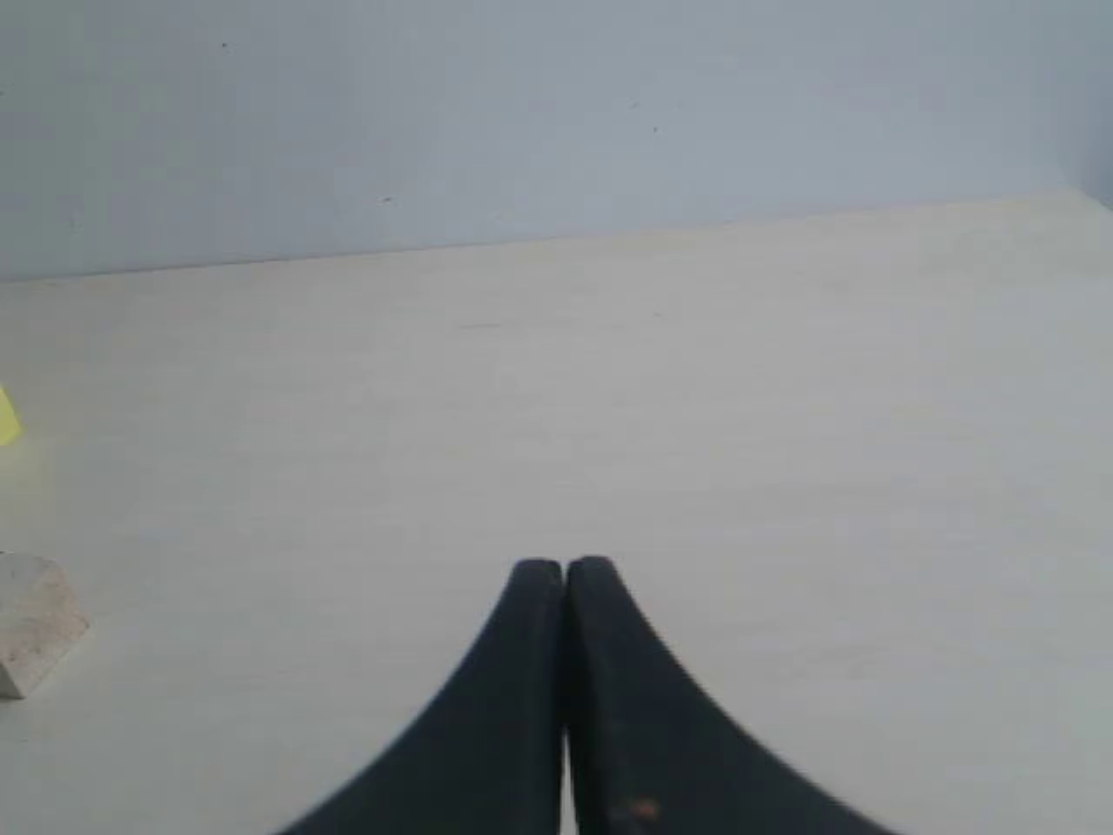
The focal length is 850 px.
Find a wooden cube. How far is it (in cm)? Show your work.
Pixel: (33, 623)
Edge pixels: (43, 559), (43, 681)
Apparent size = 681 - 559 = 122 px
Physical size: about 4.9 cm
Distance from the camera = focal length * physical size / apparent size = 850 * 4.9 / 122 = 34.1 cm
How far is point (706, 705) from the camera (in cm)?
8.1
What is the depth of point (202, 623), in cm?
37.1
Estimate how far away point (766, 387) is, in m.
0.487
